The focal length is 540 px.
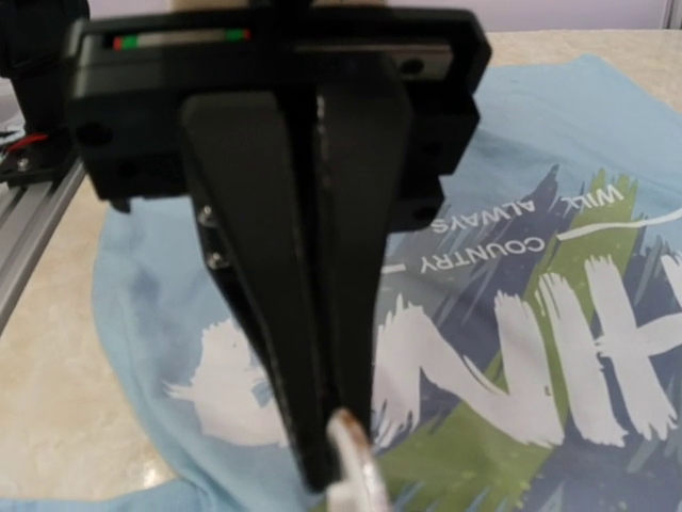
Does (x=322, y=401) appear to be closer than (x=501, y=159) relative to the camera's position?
Yes

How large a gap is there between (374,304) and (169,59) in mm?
66

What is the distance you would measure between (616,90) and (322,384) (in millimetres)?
494

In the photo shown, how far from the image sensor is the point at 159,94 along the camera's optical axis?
0.104 m

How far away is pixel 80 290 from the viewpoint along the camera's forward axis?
0.298 metres

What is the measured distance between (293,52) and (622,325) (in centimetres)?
21.1

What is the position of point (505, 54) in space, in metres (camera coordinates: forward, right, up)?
(0.564, 0.187, 0.222)

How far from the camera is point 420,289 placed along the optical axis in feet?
0.903

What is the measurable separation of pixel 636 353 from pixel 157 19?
0.766 feet

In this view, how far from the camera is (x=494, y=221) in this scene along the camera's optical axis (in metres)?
0.317

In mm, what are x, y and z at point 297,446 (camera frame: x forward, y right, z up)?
(97, -7, -35)

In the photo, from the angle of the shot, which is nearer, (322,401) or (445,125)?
(322,401)

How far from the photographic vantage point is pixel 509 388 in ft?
0.726

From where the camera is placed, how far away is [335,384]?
0.327 ft

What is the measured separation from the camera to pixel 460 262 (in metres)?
0.290

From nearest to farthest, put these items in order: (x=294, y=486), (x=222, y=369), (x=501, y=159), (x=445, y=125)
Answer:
(x=445, y=125)
(x=294, y=486)
(x=222, y=369)
(x=501, y=159)

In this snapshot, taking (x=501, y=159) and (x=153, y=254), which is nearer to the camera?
(x=153, y=254)

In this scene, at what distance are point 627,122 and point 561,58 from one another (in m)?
0.170

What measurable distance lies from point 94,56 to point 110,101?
0.042 ft

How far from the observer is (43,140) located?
1.462 ft

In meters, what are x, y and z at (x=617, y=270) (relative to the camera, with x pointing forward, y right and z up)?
(0.274, 0.152, -0.008)

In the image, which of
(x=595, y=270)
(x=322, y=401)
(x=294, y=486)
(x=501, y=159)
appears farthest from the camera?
(x=501, y=159)

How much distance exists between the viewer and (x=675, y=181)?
340 mm
